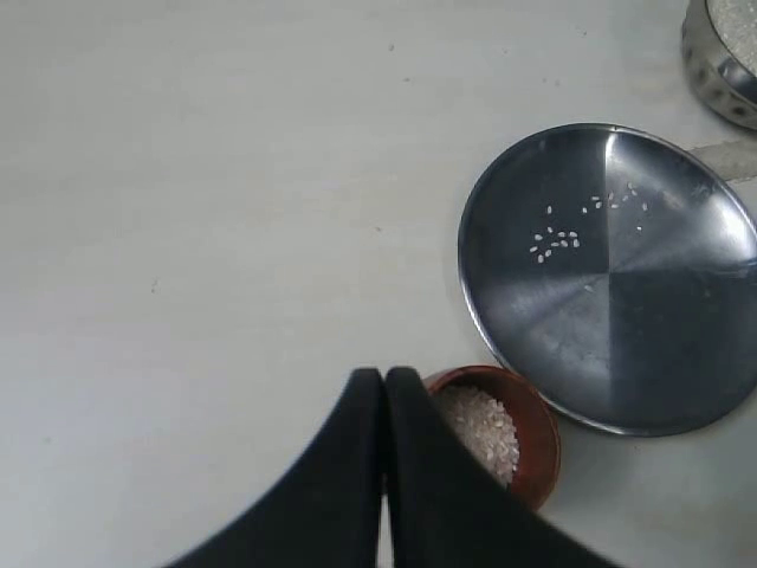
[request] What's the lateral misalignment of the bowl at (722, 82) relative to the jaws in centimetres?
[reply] 22.4cm right
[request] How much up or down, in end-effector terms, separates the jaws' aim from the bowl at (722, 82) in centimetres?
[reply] 4.4cm up
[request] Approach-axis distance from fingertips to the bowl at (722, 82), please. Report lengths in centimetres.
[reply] Approx. 30.0cm
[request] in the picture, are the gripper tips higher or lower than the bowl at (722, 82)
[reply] Lower
